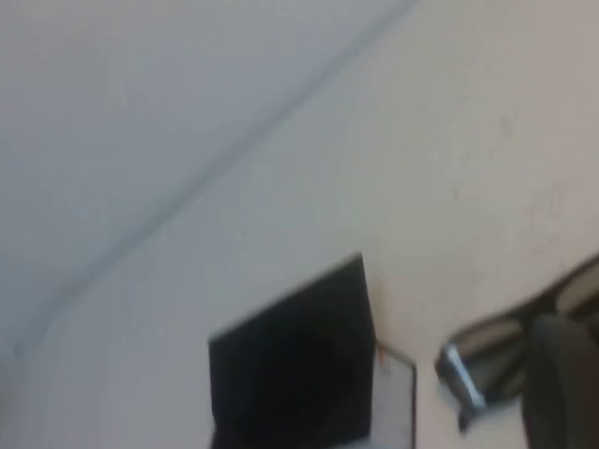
### How far is the point at (x=21, y=2) from the point at (x=423, y=219), in m?
0.445

### From this vantage point, how far off is the point at (x=71, y=96), in m?
0.777

### Guess how far the point at (x=423, y=219) is from the lens. I need it in m.
0.522

### What distance is the point at (x=34, y=386) from the camera at, in m?
1.073

### What depth would a depth sensor at the camera report for the point at (x=217, y=53), in m?
0.725

### Of the point at (x=166, y=105) and the point at (x=261, y=408), which has the smaller depth?
point at (x=261, y=408)

### How far from the camera would you say the point at (x=21, y=2) is, in m?
0.695

